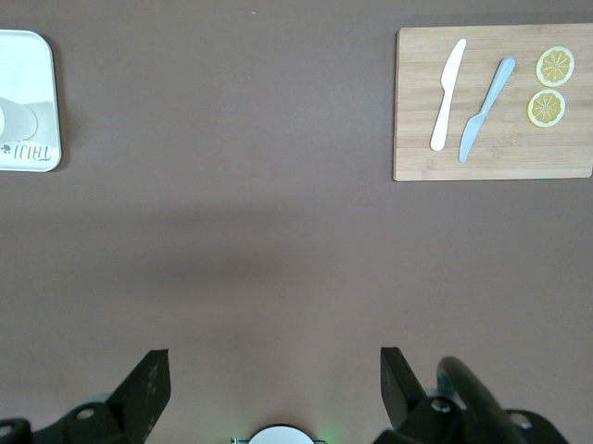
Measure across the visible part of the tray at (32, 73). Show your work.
True size ~ 22.0 cm
Edges: (31, 31), (31, 171)
Apparent size = 171 - 31 = 140 px
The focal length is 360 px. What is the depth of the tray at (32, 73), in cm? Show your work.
Depth = focal length * true size / apparent size = 360 * 22.0 / 140 = 56.6 cm
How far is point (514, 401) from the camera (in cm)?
69.5
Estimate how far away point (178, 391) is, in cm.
69.3
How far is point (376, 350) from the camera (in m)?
0.68
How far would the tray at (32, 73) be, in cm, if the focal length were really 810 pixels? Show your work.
Depth = focal length * true size / apparent size = 810 * 22.0 / 140 = 127.3 cm
